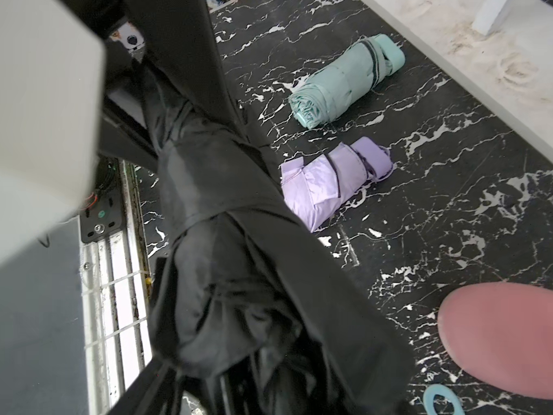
Give an estimate of the overall length of the green umbrella at (343, 82). Report lengths in cm. 16.8 centimetres
Would the green umbrella at (343, 82) make it through a 8 centimetres-wide passage? (yes/no) yes
Checking: how far is the green umbrella at (343, 82) from my camera right now, in cm? 34.4 centimetres
